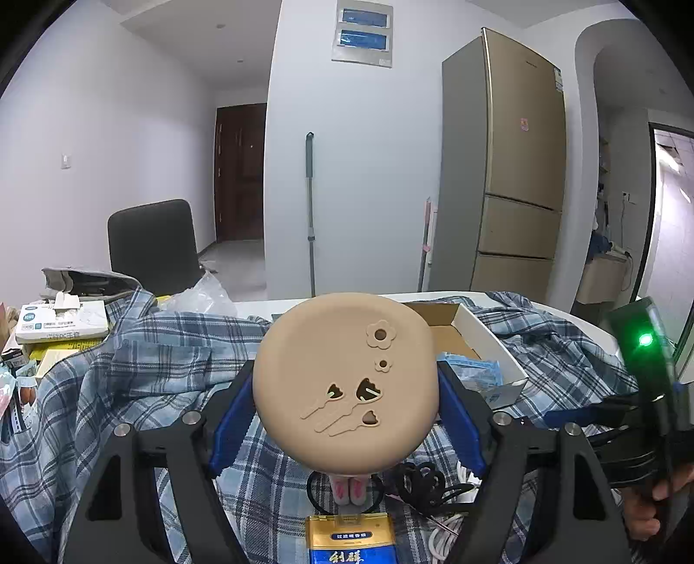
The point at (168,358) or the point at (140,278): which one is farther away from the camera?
point at (140,278)
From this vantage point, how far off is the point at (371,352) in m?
0.109
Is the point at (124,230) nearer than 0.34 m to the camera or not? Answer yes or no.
No
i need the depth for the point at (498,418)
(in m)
0.070
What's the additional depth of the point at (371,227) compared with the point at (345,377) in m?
1.314
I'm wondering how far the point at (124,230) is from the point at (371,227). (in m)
1.182
